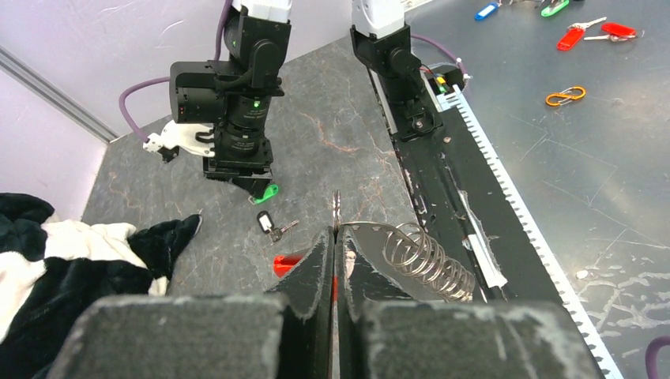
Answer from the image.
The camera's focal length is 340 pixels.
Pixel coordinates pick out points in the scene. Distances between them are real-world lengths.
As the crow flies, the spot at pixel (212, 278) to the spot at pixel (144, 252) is 12 cm.
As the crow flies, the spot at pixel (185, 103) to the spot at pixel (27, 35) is 63 cm.
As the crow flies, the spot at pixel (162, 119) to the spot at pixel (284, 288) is 94 cm.
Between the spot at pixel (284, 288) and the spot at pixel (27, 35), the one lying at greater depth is the spot at pixel (27, 35).
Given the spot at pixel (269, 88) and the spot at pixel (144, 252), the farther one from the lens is the spot at pixel (144, 252).
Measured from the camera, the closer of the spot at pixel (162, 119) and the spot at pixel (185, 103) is the spot at pixel (185, 103).
